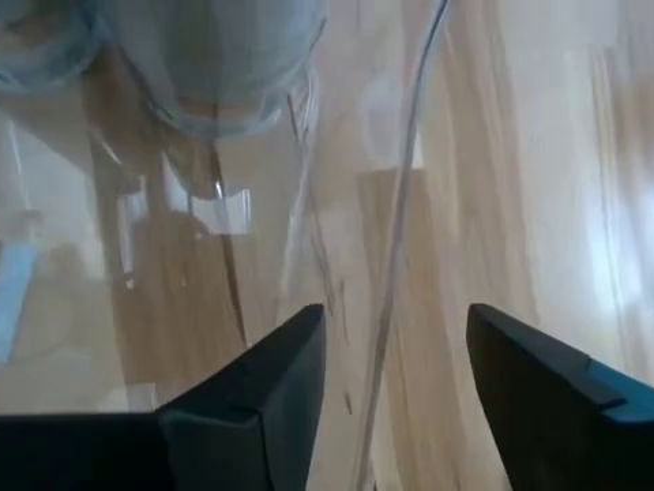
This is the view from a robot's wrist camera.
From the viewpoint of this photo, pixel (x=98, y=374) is 16.8 cm away.
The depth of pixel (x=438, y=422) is 19.8 cm.
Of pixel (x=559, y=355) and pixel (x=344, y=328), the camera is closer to pixel (x=559, y=355).
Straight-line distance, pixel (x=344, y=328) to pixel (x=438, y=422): 6.3 cm.
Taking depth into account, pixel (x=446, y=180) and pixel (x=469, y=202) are 1.5 cm apart.
